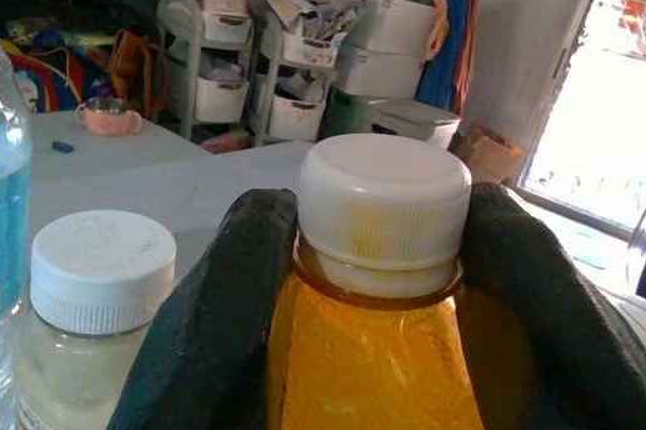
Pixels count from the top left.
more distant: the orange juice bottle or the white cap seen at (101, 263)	The white cap.
